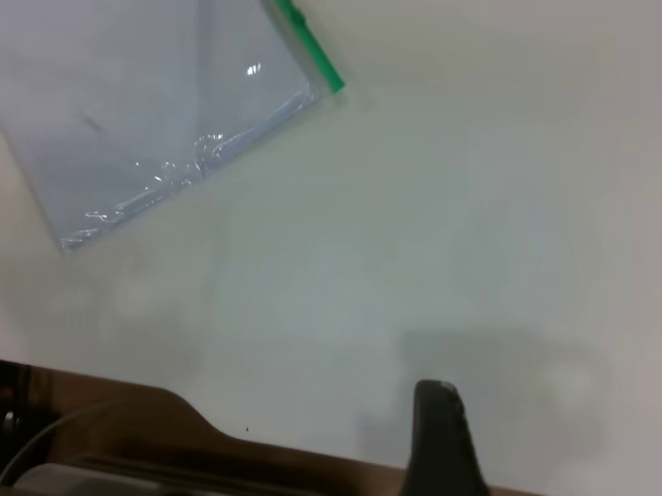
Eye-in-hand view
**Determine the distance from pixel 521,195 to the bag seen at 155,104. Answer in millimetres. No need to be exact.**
Measured point to point, pixel 521,195 and the bag seen at 155,104 are 277 millimetres apart.

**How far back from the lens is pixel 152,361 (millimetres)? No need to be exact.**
The z-distance from the camera to pixel 152,361 is 452 millimetres.

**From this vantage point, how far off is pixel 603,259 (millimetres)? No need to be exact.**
In camera coordinates, pixel 603,259 has a depth of 437 millimetres.

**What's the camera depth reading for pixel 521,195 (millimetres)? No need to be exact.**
The estimated depth of pixel 521,195 from the camera is 447 millimetres.

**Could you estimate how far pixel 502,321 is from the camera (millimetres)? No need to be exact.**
In camera coordinates, pixel 502,321 has a depth of 437 millimetres.

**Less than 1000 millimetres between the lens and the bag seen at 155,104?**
yes

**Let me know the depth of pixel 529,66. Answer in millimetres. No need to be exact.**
In camera coordinates, pixel 529,66 has a depth of 459 millimetres.

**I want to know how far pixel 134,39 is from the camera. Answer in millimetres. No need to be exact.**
Pixel 134,39 sits 484 millimetres from the camera.

